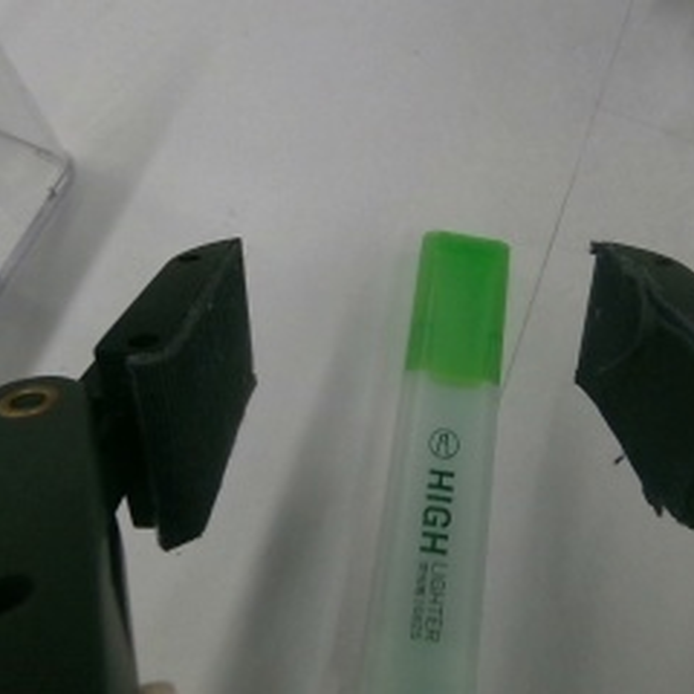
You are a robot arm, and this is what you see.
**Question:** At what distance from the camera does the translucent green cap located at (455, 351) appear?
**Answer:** 14.9 centimeters

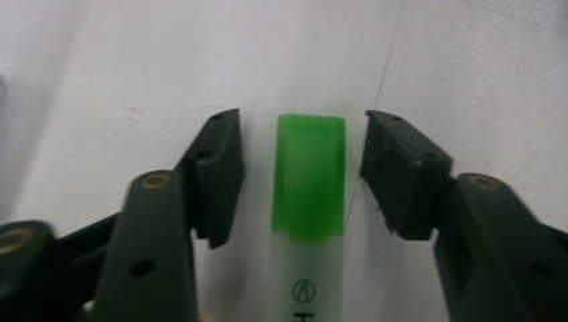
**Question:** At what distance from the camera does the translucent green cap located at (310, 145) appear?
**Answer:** 9.1 centimeters

